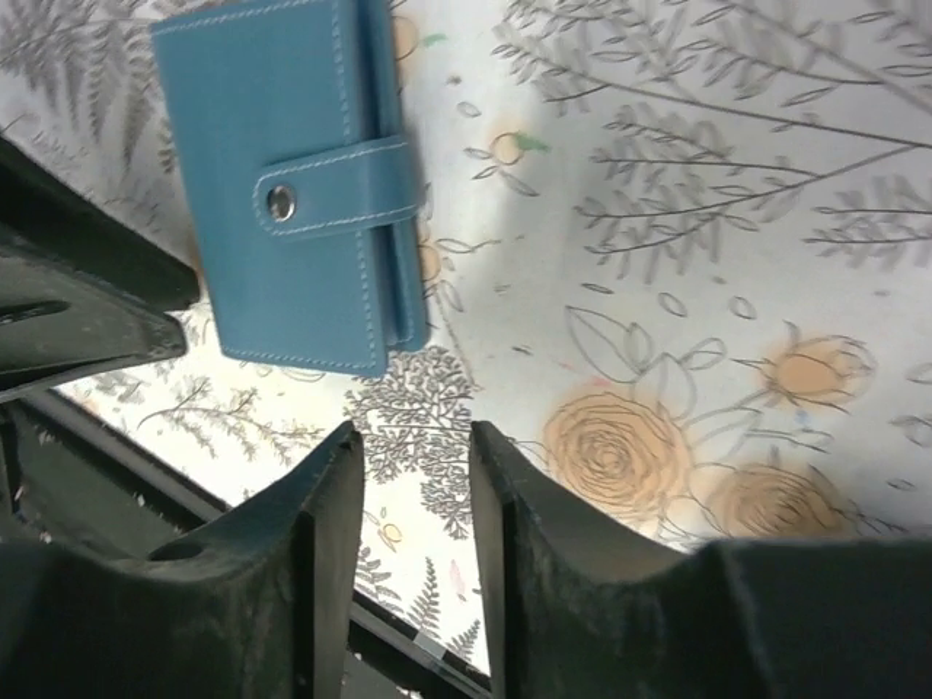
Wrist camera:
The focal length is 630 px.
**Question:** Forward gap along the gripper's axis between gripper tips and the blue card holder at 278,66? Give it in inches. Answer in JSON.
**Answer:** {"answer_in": 3.3}

